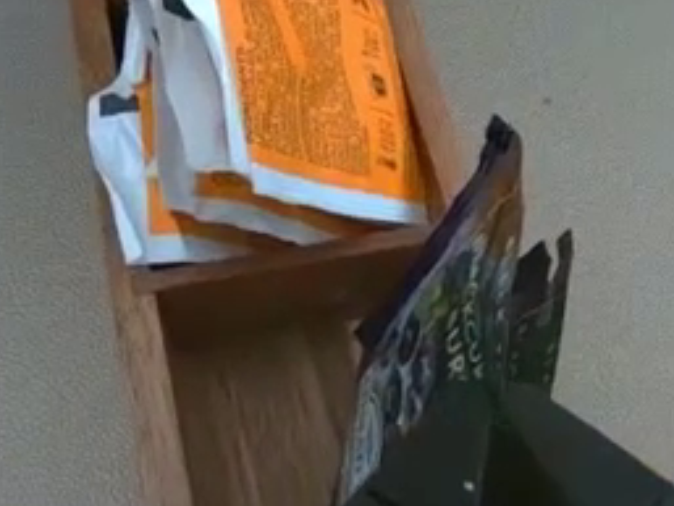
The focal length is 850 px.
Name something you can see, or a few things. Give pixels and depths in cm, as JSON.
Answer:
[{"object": "dark navy tea sachet", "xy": [460, 331], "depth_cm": 12.8}]

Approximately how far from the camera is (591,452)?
0.08 m

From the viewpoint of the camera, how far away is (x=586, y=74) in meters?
0.27

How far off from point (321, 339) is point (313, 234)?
0.04 m

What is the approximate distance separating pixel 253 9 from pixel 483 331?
0.07 meters

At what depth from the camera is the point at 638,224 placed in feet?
0.80

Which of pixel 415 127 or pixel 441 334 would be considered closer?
pixel 441 334

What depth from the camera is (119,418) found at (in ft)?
0.68

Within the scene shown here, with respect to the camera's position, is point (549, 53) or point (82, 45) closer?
point (82, 45)

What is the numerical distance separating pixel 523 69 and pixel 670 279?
0.08 meters

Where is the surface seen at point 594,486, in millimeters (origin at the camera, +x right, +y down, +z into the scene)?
(23, 21, 73)

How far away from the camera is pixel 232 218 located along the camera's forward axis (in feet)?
0.53

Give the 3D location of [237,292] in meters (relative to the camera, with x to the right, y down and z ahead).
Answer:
(-0.020, 0.008, 0.179)

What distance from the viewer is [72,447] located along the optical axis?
0.20 m

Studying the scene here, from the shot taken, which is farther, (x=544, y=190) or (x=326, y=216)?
(x=544, y=190)

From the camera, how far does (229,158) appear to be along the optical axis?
139 millimetres

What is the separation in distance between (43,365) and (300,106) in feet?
0.32

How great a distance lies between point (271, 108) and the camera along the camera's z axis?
15.0 centimetres
